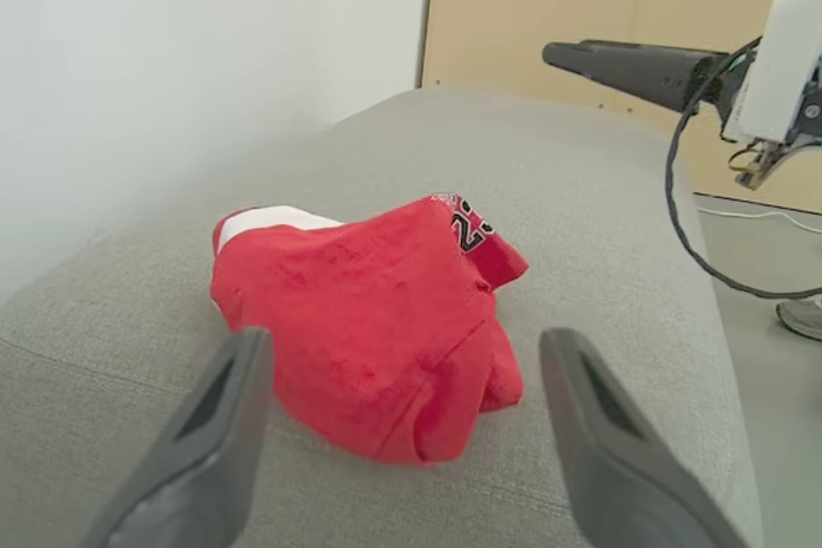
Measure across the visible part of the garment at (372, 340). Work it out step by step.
True size ~ 13.6 cm
Edges: (364, 220), (382, 462)
Size in the image = sqrt((382 - 364)**2 + (462 - 220)**2) = 243 px
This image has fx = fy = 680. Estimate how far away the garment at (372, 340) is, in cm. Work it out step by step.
Depth = focal length * true size / size in the image = 680 * 13.6 / 243 = 38.1 cm
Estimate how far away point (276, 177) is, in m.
0.681
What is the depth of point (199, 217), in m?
0.583
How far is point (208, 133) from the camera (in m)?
1.050
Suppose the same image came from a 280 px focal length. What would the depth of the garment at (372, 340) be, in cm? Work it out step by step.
Depth = focal length * true size / size in the image = 280 * 13.6 / 243 = 15.7 cm
